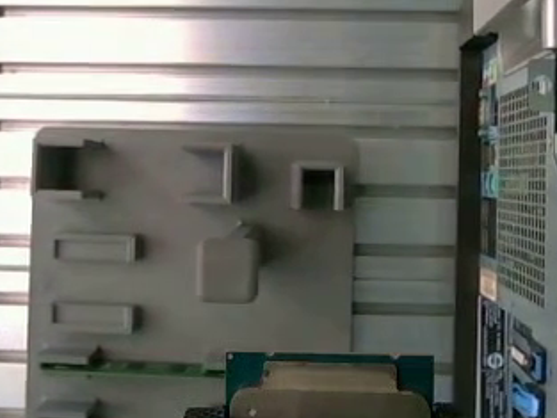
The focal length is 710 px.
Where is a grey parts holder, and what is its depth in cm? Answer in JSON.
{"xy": [203, 267], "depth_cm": 33.7}
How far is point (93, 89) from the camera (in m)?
0.49
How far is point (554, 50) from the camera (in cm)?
32.1
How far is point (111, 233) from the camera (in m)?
0.48
